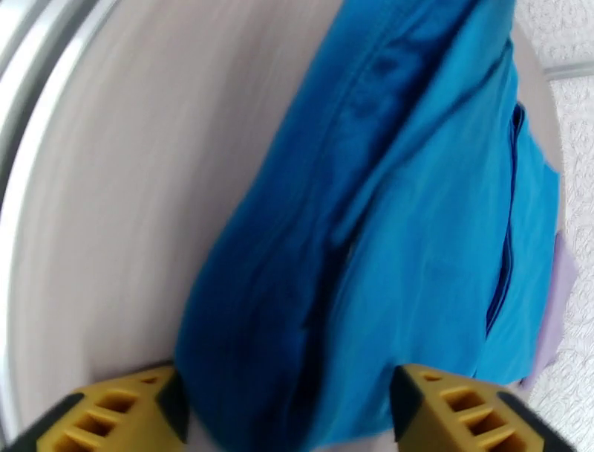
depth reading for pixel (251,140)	10.4 centimetres
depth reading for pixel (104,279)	8.0 centimetres
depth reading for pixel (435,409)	6.1 centimetres
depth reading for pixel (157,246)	8.9 centimetres
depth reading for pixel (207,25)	9.3 centimetres
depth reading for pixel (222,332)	9.7 centimetres
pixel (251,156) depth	10.4 centimetres
